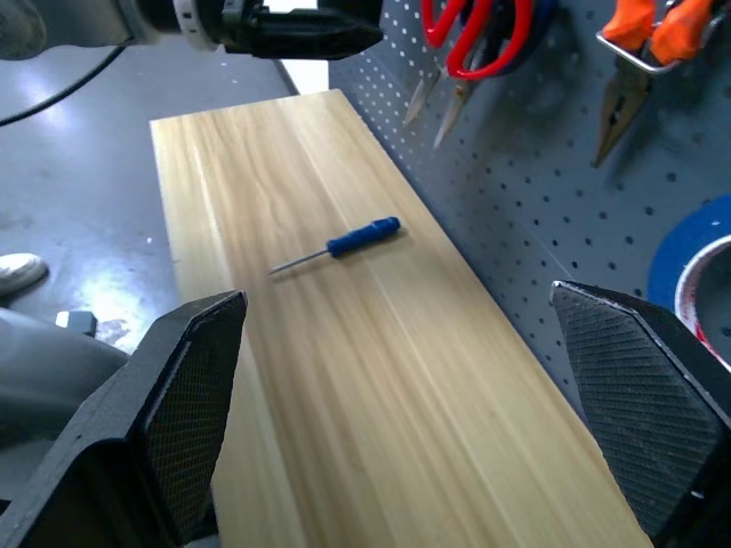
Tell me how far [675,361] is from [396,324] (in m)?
0.362

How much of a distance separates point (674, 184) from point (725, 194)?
0.036m

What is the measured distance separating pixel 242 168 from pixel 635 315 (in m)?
0.564

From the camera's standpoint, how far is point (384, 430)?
14.04 inches

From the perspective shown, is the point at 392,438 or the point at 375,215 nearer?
the point at 392,438

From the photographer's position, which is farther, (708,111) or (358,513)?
(358,513)

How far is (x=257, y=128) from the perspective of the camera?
0.656 meters

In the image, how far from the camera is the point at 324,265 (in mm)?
473

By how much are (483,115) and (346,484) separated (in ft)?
1.068

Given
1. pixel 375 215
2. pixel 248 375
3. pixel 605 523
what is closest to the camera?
pixel 605 523

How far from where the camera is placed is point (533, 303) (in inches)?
16.13

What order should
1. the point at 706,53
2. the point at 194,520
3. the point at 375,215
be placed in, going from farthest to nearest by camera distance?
the point at 375,215
the point at 706,53
the point at 194,520

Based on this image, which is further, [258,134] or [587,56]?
[258,134]

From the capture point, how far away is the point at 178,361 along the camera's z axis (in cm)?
6.9

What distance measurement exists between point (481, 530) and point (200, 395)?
1.001 ft

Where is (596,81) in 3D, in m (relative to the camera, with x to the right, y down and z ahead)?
(0.148, -0.117, 0.277)

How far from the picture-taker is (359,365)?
1.295 ft

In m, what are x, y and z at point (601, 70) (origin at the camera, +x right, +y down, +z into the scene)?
(0.149, -0.122, 0.272)

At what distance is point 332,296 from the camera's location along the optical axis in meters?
0.446

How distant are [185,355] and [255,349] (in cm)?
34.2

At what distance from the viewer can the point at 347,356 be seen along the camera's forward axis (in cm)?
40.1

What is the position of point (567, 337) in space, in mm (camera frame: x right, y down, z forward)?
(46, 15, 98)

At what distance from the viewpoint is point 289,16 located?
27.8 cm
